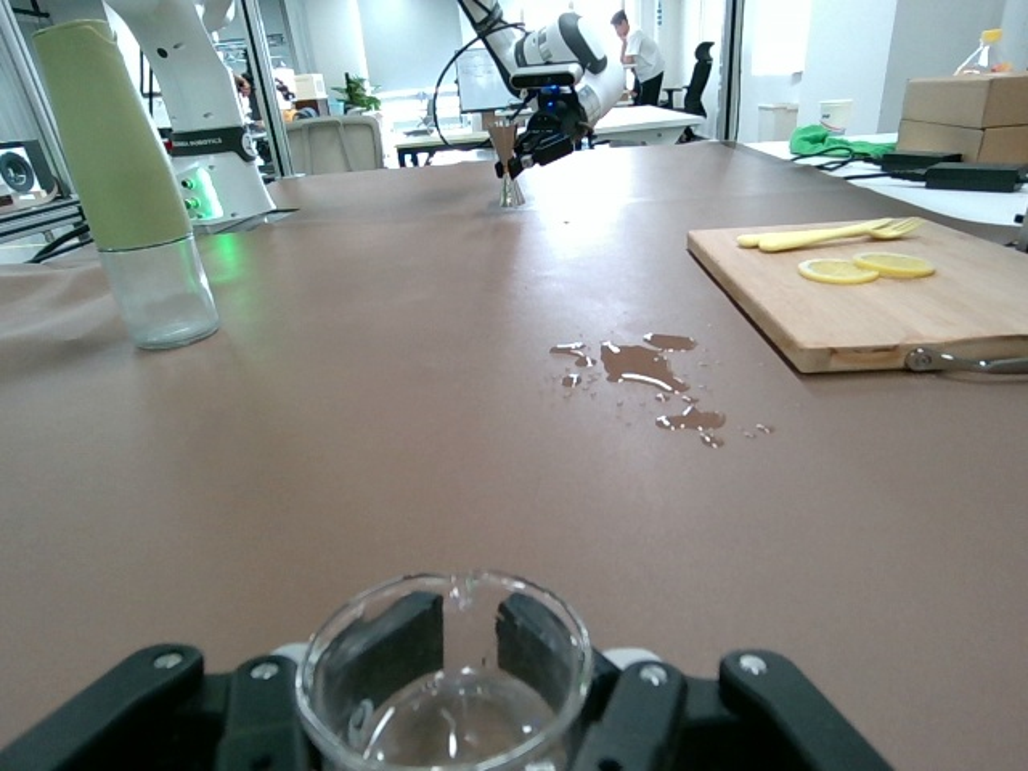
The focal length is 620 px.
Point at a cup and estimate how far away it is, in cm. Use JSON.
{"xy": [461, 670], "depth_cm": 13.9}
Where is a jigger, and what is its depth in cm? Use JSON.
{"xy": [501, 132], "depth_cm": 95.6}
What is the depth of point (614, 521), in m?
0.264
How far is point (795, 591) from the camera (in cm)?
22.1
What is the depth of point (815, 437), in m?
0.310
